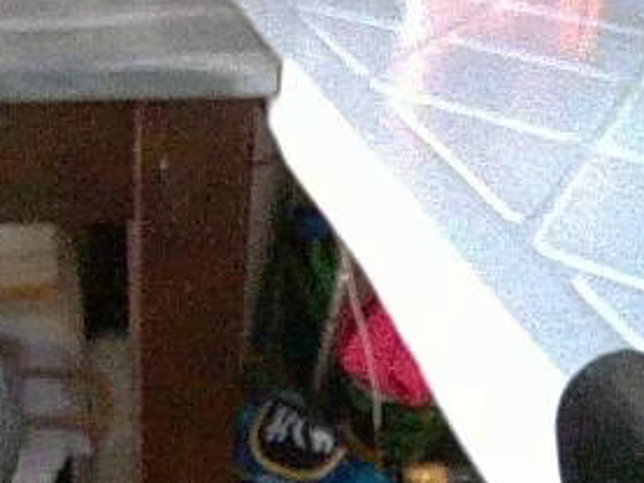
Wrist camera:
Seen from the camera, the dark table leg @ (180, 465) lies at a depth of 59.7 centimeters.
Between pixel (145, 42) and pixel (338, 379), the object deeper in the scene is pixel (338, 379).
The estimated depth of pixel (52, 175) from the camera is 47.8 centimeters.
